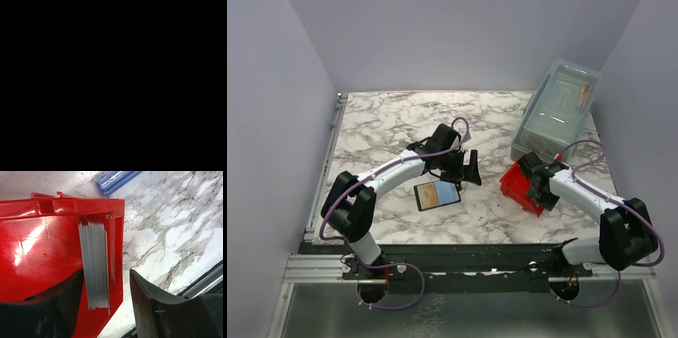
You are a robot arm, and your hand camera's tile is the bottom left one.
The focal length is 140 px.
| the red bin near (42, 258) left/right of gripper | left |
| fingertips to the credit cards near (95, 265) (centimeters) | 3.2 |
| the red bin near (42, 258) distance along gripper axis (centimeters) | 2.1 |
